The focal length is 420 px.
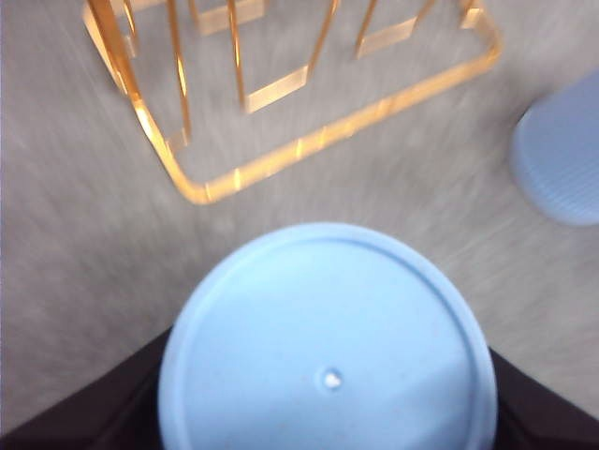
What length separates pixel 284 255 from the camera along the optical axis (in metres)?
0.089

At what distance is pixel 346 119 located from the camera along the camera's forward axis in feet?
0.841

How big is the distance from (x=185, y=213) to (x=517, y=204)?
0.641 feet

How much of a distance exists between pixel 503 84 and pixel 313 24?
0.132 metres

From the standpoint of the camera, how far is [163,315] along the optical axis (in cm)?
20.9

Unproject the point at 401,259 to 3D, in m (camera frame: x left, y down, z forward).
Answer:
(-0.019, 0.007, 0.089)

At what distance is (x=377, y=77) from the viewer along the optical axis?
0.269 metres

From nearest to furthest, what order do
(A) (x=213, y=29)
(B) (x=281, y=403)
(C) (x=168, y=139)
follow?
(B) (x=281, y=403) < (C) (x=168, y=139) < (A) (x=213, y=29)

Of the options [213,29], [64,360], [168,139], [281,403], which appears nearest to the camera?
[281,403]

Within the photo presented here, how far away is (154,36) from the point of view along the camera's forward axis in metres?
0.249

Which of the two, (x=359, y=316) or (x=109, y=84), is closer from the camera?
(x=359, y=316)

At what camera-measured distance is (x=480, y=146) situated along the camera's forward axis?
268 mm

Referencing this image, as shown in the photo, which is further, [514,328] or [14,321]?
[514,328]

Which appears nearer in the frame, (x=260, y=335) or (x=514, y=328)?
(x=260, y=335)

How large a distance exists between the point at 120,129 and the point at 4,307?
0.103 meters

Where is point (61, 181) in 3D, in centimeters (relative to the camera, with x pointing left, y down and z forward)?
(12.8, -2.2, 21.8)

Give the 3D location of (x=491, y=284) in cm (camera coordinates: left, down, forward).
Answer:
(-10.3, 3.4, 24.4)

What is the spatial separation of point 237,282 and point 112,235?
0.508 ft

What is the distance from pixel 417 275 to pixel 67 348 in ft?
0.590

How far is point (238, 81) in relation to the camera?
0.249 meters

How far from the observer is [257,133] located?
9.60 inches

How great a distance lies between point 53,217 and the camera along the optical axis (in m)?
0.213

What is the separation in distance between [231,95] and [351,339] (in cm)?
19.8
